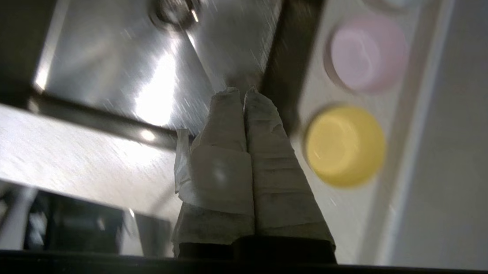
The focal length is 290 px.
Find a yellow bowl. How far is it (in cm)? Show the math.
Location: (345, 146)
Edges: (344, 105), (344, 187)
Size in pixels = 187 − 105 = 82 px
True size ≈ 12.8 cm
Depth = focal length × true size ÷ size in pixels = 290 × 12.8 ÷ 82 = 45.3 cm
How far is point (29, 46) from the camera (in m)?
0.547
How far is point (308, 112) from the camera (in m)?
0.450
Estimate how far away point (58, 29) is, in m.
0.614
